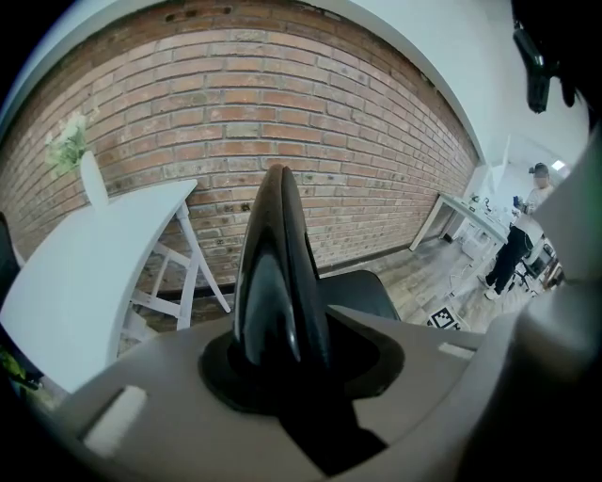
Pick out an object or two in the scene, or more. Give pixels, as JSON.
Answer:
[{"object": "person", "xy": [522, 249]}, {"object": "small plant", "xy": [71, 152]}]

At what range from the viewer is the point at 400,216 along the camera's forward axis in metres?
1.03

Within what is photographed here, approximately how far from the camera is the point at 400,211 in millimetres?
987

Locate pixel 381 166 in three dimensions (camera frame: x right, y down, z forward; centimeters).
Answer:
(44.0, -39.6, 66.9)

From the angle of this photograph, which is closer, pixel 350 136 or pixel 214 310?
pixel 350 136

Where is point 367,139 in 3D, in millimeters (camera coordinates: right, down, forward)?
(311, -463, 553)

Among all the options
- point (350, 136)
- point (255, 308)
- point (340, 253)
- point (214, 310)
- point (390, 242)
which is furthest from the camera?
point (390, 242)

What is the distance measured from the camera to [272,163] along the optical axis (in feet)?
1.64

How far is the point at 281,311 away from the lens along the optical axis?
0.06 m

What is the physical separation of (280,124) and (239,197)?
1.041ft

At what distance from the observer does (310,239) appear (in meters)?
0.83

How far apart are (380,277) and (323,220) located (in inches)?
31.47

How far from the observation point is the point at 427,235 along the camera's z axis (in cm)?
160.5

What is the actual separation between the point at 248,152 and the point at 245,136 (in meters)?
0.06

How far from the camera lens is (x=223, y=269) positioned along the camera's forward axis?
0.74 metres

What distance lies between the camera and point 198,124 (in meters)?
0.33

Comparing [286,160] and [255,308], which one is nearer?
[255,308]

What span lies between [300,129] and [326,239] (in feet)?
2.02
